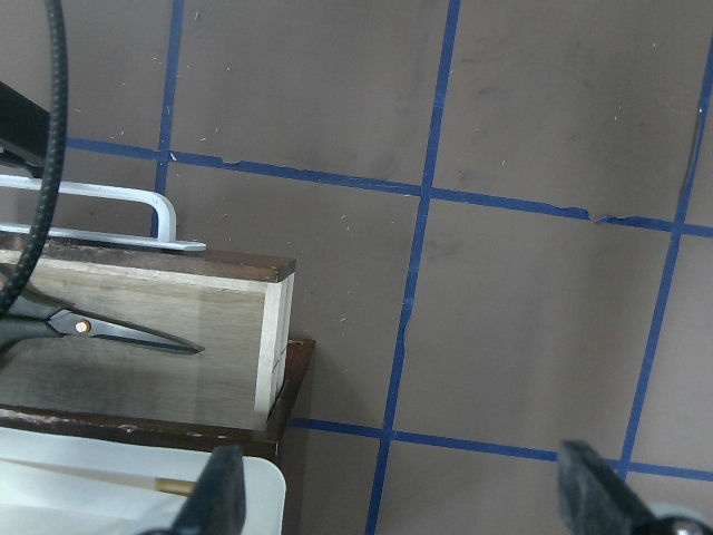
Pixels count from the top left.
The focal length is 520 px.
<question>Where is the scissors near <36, 317> left-right relative to the gripper fingers, and how far?
A) right by 23.3 cm
B) left by 23.3 cm</question>
<answer>B) left by 23.3 cm</answer>
<question>Along the gripper's pointing direction, how far is the fingertip plane from the scissors near <36, 317>?
A) 53.7 cm
B) 18.9 cm
C) 31.8 cm</question>
<answer>B) 18.9 cm</answer>
